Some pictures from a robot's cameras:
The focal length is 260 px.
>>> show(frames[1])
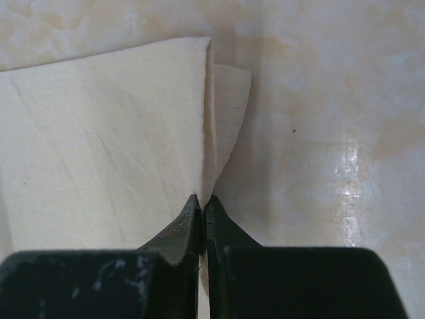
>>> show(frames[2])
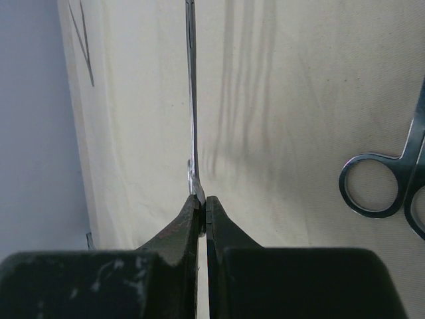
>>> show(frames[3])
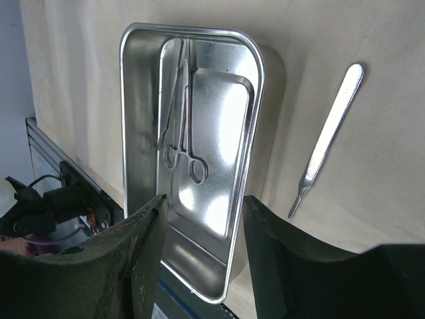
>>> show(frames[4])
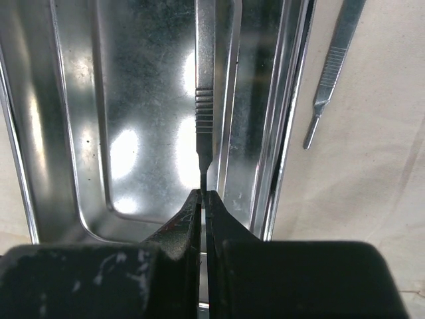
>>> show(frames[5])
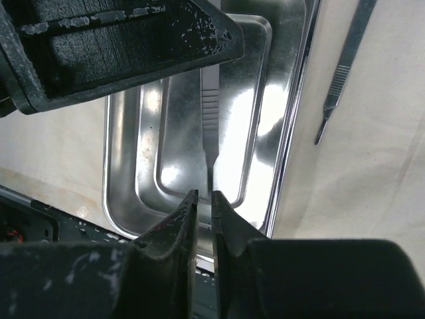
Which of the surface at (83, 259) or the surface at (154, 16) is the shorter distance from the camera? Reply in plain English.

The surface at (83, 259) is in front.

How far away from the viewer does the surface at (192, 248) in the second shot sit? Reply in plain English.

It's about 7.3 cm away.

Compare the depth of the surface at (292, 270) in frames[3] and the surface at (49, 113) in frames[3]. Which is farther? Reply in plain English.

I think the surface at (49, 113) in frames[3].

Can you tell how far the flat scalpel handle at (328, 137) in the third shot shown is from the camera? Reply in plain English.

I'd estimate 17.9 cm.

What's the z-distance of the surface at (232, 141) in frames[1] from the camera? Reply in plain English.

Depth: 14.1 cm.

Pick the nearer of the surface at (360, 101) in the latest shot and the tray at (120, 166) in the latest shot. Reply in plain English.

Pretty sure it's the surface at (360, 101) in the latest shot.

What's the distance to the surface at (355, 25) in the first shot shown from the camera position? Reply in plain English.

Approximately 11.6 cm.

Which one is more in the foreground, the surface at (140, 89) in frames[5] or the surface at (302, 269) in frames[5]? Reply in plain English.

It looks like the surface at (302, 269) in frames[5] is nearer.

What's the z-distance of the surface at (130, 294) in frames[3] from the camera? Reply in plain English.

I'd say 7.4 cm.

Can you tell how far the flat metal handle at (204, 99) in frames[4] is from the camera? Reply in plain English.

It's roughly 12.7 cm from the lens.

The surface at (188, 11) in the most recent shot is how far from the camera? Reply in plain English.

It's roughly 9.9 cm from the lens.

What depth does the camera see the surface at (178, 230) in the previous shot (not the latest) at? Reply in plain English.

8.9 cm or so.

